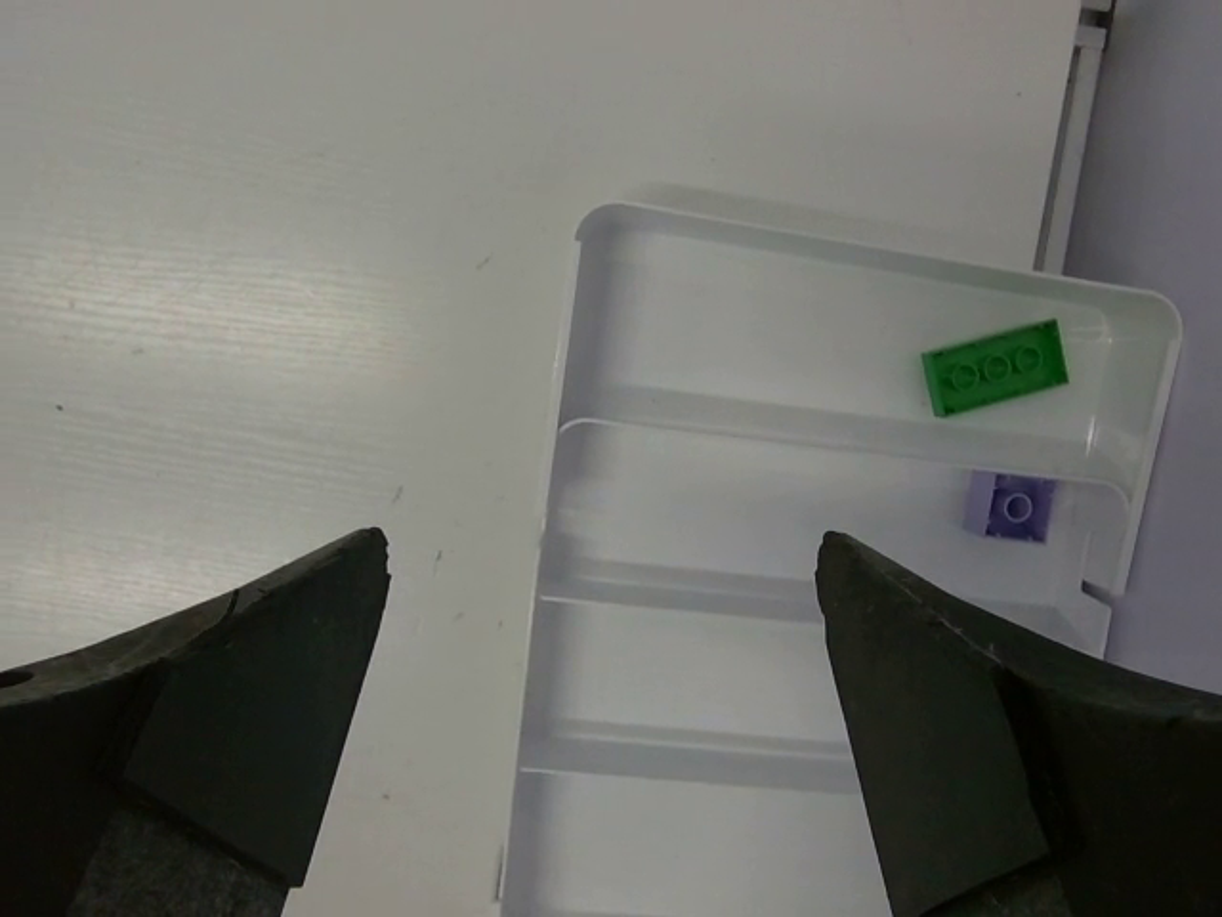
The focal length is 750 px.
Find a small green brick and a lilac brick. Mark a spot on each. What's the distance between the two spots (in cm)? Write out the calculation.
Small green brick: at (1012, 363), depth ≈ 35.1 cm
Lilac brick: at (1007, 505), depth ≈ 34.6 cm
Difference across the image ≈ 6.6 cm
Depth difference = 35.1 − 34.6 = 0.5 cm
Straight-line distance = √(difference across the image² + depth difference²) = √(6.6² + 0.5²) = 6.6 cm
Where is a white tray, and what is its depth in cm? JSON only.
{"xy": [745, 402], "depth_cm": 35.5}
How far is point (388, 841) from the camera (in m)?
0.37
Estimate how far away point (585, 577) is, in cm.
35.9
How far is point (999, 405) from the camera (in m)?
0.36
